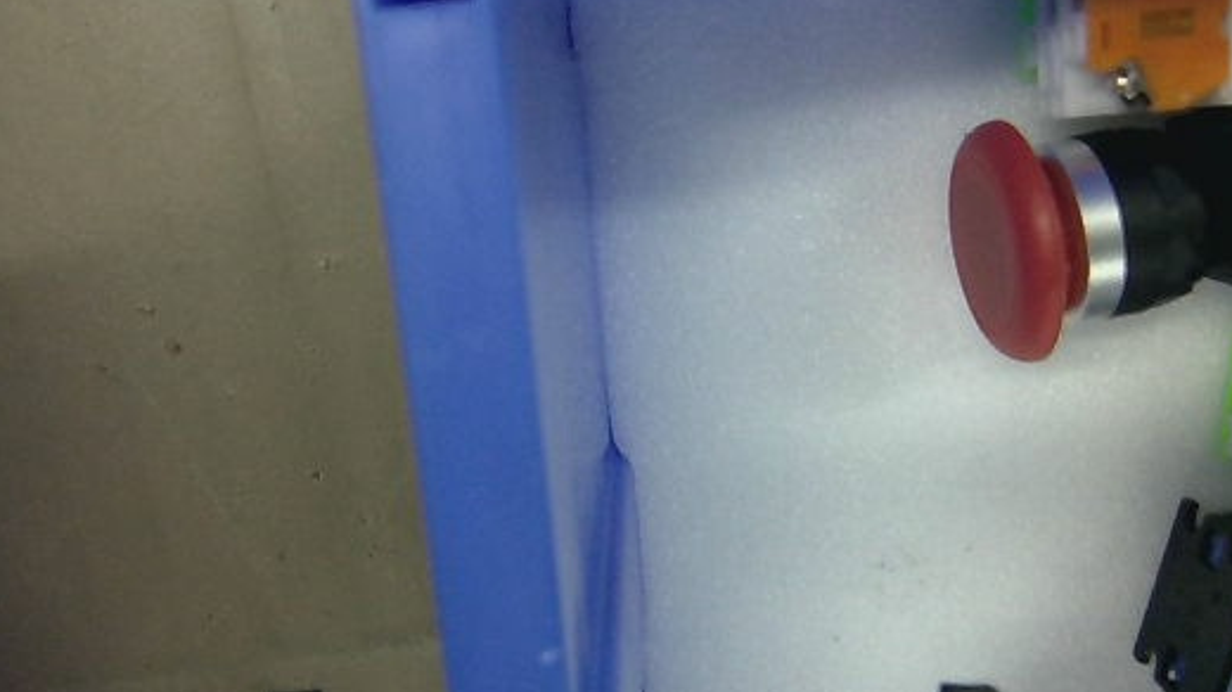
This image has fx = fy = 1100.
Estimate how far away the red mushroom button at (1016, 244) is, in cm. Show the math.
Physical span ≈ 3.7 cm
Endpoints: (989, 121), (1042, 360)
Apparent span = sqrt((1042 - 989)^2 + (360 - 121)^2) = 245 px
Depth = focal length * physical span / apparent span = 1100 * 3.7 / 245 = 16.6 cm
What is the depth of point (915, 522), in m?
0.21
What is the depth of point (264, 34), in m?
0.23
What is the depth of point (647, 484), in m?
0.21
